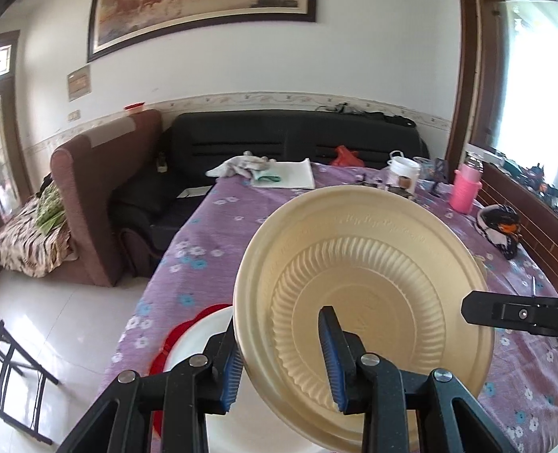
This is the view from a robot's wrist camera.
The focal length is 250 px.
The camera sees the table at x=190, y=260 at a depth of thirty-nine centimetres.
The cream bowl at x=366, y=298 and the red mat at x=175, y=339 sit about twenty centimetres from each other.
distance from the white plate at x=246, y=431 to pixel x=212, y=151 is roughly one hundred sixty-four centimetres
